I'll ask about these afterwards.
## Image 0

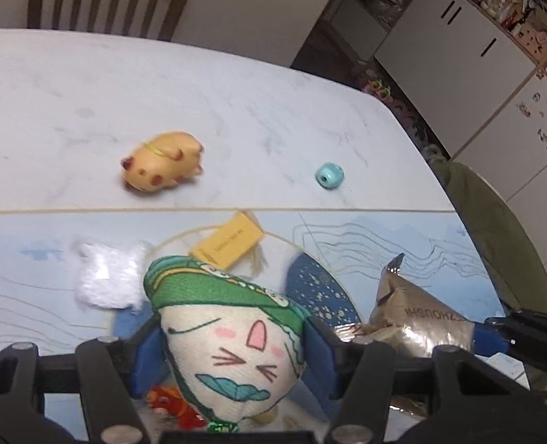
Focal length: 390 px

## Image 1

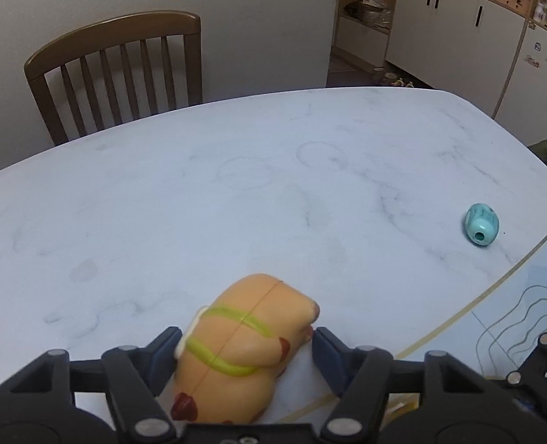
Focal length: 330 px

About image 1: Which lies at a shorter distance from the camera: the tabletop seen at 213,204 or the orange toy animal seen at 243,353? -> the orange toy animal
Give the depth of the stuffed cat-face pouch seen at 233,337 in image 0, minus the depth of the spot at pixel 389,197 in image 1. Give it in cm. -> -12.2 centimeters
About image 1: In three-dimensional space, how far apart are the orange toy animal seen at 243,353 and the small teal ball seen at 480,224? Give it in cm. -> approx. 20.3 centimeters
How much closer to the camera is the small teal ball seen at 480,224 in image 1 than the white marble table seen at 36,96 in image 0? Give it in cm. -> 13.9 centimeters
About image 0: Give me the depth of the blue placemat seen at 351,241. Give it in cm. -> approx. 44.2 centimeters
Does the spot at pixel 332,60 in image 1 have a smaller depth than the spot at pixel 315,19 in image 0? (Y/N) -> N
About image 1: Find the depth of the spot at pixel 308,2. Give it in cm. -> approx. 90.4 centimeters
